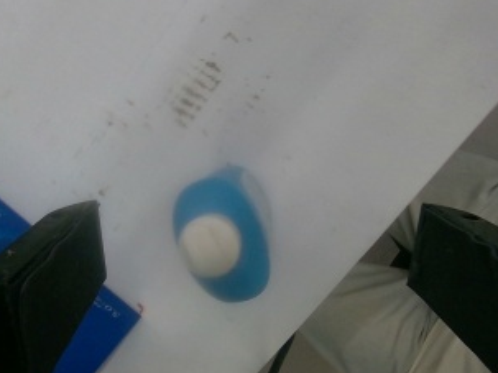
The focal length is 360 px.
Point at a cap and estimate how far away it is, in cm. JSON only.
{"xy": [209, 244], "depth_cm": 17.9}
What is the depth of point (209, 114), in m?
0.366
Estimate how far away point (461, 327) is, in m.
0.079
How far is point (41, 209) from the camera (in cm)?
40.3
